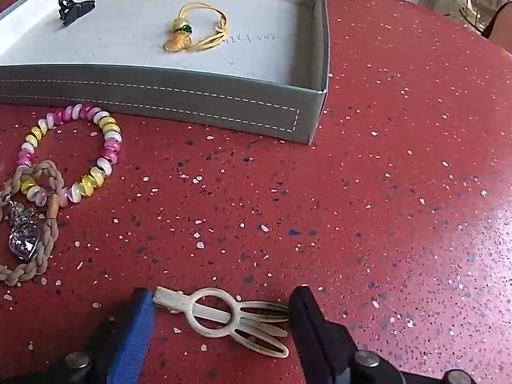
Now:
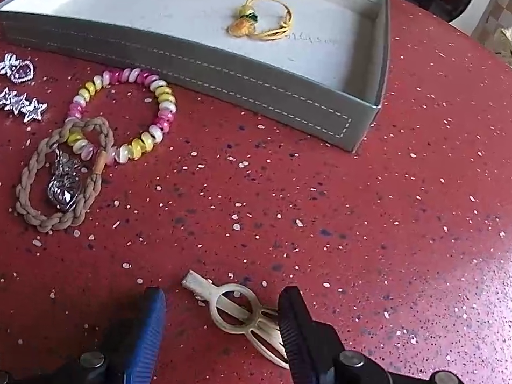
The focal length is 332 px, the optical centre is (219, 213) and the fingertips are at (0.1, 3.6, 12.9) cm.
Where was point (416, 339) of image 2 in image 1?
[412, 321]
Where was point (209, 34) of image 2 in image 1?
[146, 55]
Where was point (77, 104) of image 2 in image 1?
[26, 151]
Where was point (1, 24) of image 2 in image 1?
out of view
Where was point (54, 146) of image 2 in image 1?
[7, 198]
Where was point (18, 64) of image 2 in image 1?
out of view
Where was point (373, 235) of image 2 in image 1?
[345, 224]
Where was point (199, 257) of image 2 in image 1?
[167, 283]
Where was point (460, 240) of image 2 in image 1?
[440, 209]
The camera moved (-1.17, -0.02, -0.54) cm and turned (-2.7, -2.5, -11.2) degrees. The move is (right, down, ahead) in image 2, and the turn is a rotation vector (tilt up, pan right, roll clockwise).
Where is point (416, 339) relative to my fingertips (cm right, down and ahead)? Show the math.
Same point in image 1: (412, 321)
Lens distortion: too large to triangulate
Depth by eye ≈ 12.7 cm
Right of the camera ≈ 9.2 cm
Down from the camera ≈ 5.8 cm
Offset = (right, down, depth) - fingertips = (9.2, 5.8, 12.7) - (0.1, 3.6, 12.9) = (9.1, 2.2, -0.2) cm
Between the fingers? no
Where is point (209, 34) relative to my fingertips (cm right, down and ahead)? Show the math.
Same point in image 1: (146, 55)
Lens distortion: too large to triangulate
Depth by eye ≈ 21.5 cm
Right of the camera ≈ -0.7 cm
Down from the camera ≈ -13.0 cm
Offset = (right, down, depth) - fingertips = (-0.7, -13.0, 21.5) - (0.1, 3.6, 12.9) = (-0.8, -16.6, 8.6) cm
Between the fingers? no
